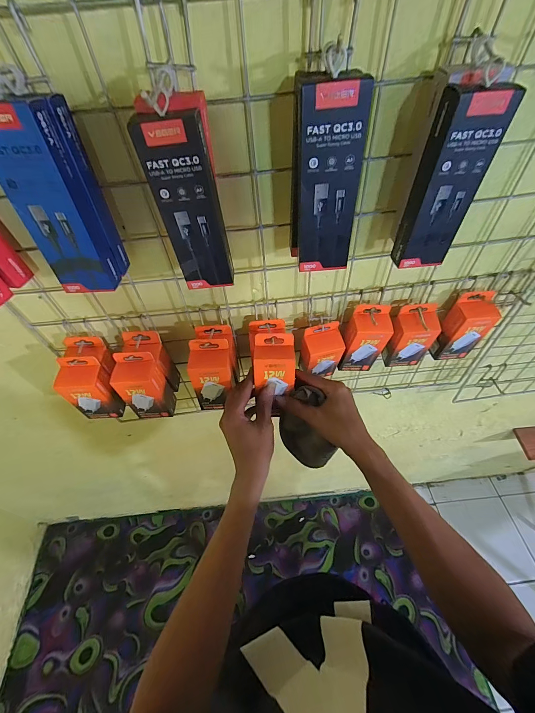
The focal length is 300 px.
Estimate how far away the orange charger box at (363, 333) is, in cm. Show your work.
Edges: (365, 304), (365, 371)
Real size ≈ 10.9 cm
Size in the image = 371 − 304 = 67 px
Depth = focal length × real size / size in the image = 300 × 10.9 / 67 = 48.8 cm
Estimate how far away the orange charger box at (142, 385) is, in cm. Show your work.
Edges: (123, 352), (158, 417)
Real size ≈ 11.2 cm
Size in the image = √((158 − 123)² + (417 − 352)²) = 74 px
Depth = focal length × real size / size in the image = 300 × 11.2 / 74 = 45.4 cm
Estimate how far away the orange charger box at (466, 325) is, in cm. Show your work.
Edges: (432, 355), (495, 292)
Real size ≈ 14.6 cm
Size in the image = √((495 − 432)² + (355 − 292)²) = 89 px
Depth = focal length × real size / size in the image = 300 × 14.6 / 89 = 49.2 cm
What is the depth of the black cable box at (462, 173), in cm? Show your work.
Edges: (489, 85), (399, 269)
Real size ≈ 19.4 cm
Size in the image = √((489 − 399)² + (269 − 85)²) = 205 px
Depth = focal length × real size / size in the image = 300 × 19.4 / 205 = 28.4 cm
